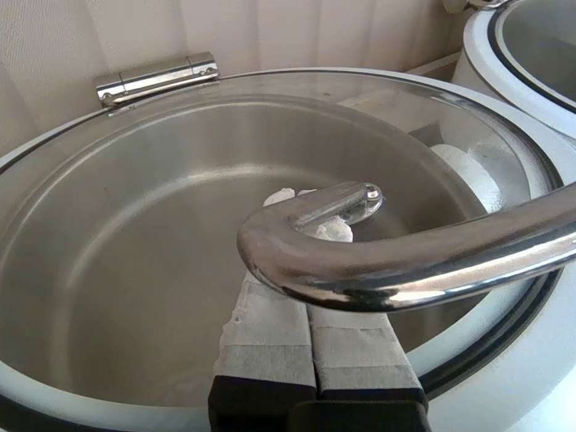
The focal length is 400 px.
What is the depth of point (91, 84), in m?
0.365
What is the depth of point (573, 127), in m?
0.319
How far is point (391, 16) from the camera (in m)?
0.470
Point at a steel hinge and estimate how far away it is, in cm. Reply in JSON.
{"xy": [156, 77], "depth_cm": 36.9}
